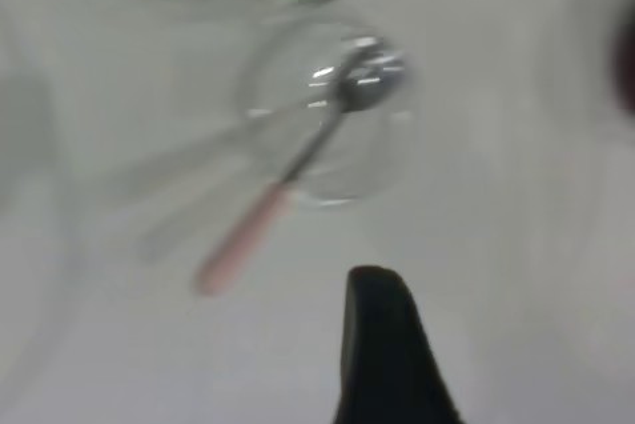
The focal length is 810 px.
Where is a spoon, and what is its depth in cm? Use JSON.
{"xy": [374, 70], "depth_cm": 39.1}
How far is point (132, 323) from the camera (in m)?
0.36
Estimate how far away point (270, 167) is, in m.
0.38
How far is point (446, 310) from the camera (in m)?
0.43
